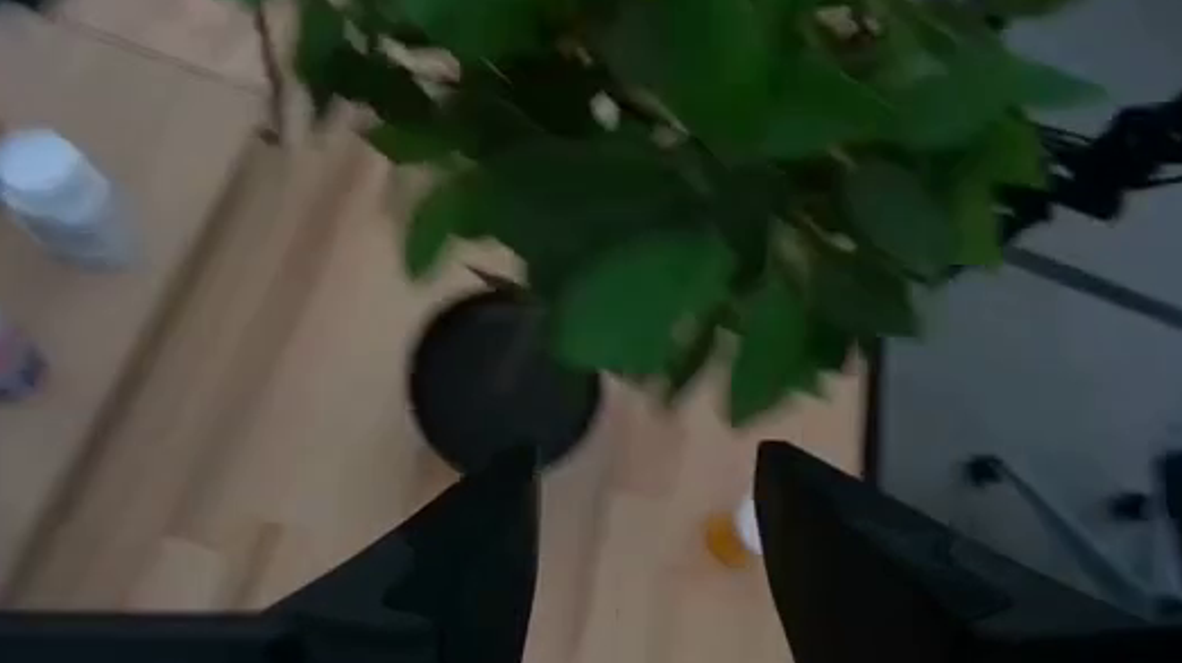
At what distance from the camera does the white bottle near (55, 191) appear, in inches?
Approximately 15.4 inches.
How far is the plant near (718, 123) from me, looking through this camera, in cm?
I'd estimate 15.2 centimetres.
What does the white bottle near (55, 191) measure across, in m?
About 0.054 metres across.
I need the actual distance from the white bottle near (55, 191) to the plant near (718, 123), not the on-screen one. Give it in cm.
Best guess: 39.8 centimetres.
